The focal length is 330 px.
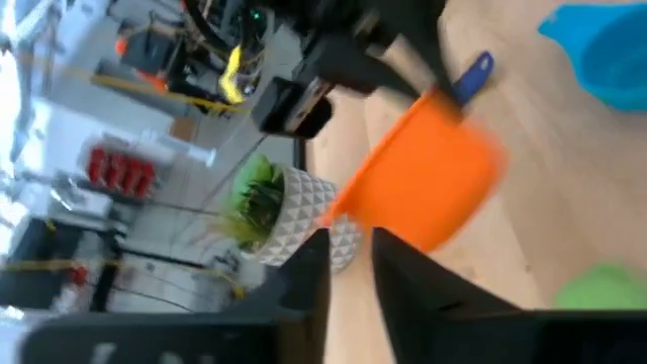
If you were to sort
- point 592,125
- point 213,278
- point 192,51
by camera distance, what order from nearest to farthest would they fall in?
1. point 592,125
2. point 213,278
3. point 192,51

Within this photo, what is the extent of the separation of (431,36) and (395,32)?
2.5 centimetres

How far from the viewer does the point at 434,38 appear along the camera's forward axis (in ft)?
0.571

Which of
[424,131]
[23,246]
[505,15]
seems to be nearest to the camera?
[424,131]

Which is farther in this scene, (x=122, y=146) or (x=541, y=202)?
(x=122, y=146)

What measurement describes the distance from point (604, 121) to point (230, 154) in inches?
160.95

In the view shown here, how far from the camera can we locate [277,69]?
142.27 inches

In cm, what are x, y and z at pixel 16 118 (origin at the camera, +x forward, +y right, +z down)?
(427.7, -408.3, -87.7)

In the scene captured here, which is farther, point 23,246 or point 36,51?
point 36,51

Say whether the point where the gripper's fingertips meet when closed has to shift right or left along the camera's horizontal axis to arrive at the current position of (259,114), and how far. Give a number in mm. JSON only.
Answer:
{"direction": "left", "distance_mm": 53}

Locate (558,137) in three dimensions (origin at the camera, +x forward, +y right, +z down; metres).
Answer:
(0.279, 0.200, -0.042)

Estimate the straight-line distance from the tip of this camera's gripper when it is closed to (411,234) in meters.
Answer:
0.053

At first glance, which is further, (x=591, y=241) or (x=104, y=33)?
(x=104, y=33)

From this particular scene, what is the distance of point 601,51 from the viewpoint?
24.7 cm

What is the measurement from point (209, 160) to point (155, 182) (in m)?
0.992

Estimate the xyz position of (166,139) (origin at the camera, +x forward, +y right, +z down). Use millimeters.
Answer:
(4710, -2309, -668)

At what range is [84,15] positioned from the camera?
4.570 m

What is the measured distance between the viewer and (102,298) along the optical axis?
240.8cm

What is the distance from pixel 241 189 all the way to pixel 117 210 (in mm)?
5046

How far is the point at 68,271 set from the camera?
235.2 centimetres

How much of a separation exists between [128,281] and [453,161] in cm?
322.9

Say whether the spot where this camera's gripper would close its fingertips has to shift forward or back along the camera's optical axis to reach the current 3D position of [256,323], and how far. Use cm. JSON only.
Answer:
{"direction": "back", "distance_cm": 7.5}

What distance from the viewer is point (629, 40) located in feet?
0.792

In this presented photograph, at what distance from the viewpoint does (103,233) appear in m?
2.547

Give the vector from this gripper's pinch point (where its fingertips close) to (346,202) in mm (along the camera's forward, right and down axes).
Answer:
(46, -1, -11)

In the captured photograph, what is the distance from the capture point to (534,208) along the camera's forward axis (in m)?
0.276

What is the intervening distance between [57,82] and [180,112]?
1.659m
